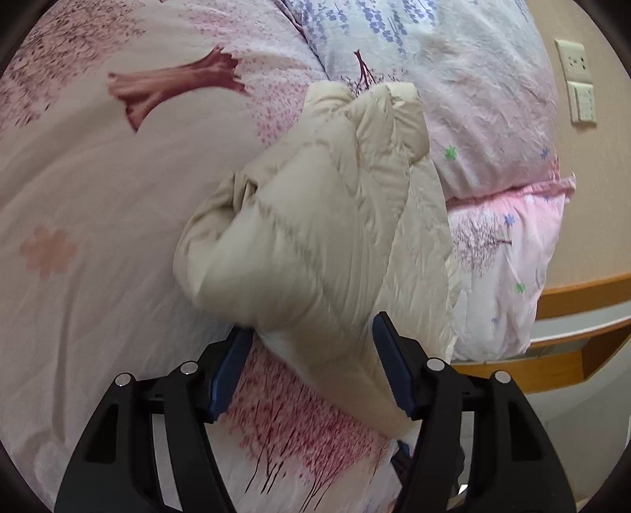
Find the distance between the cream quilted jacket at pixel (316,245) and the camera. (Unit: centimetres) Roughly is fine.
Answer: About 9 centimetres
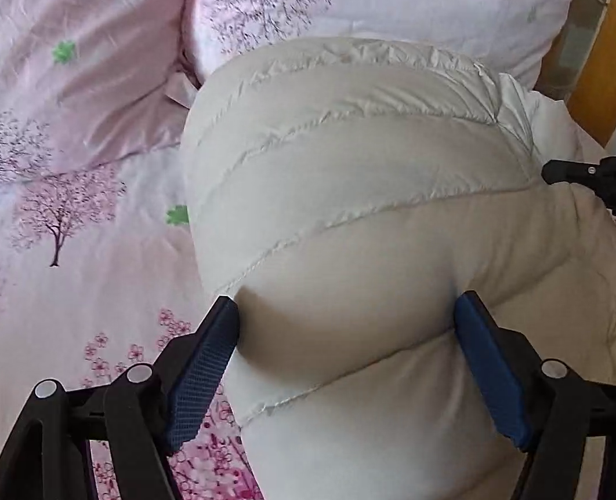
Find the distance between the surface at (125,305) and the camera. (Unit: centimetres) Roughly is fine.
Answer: About 20 centimetres
